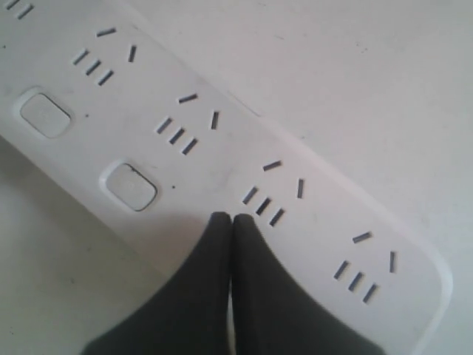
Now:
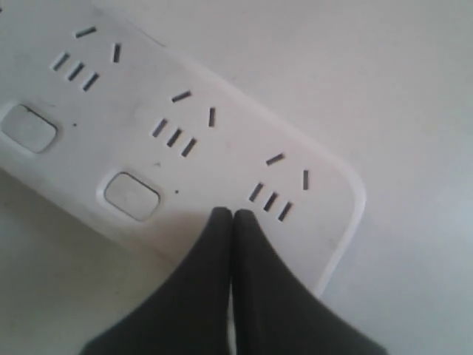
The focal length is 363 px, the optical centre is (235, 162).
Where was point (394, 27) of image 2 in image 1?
[459, 131]
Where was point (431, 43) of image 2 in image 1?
out of view
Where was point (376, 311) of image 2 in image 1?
out of view
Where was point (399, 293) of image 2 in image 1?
out of view
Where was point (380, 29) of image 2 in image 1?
[446, 132]
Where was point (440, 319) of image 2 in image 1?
out of view
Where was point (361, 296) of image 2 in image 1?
out of view
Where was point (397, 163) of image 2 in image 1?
[461, 262]
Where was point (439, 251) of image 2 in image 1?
out of view
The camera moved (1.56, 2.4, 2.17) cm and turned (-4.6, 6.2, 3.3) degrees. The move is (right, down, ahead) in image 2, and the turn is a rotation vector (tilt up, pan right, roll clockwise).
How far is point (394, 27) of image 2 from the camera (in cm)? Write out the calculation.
In image 1: (459, 131)
Lens distortion: small
Without the rotation = (459, 131) rotated by (4.6, -6.2, -3.3) degrees = (407, 93)
Shift in y = 93 - 27 = 66 px
Pixels from centre = 93 - 162 = -69 px
Depth = (focal length * move down - pixels from centre * move ahead) / shift = (363 * 2.4 - (-69) * 2.17) / 66 = (871.2 - (-149.73)) / 66 = 1020.93 / 66 = 15.5 cm
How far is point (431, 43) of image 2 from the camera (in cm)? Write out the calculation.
In image 1: out of view, so can't triangulate
Estimated depth ~ 16.2 cm
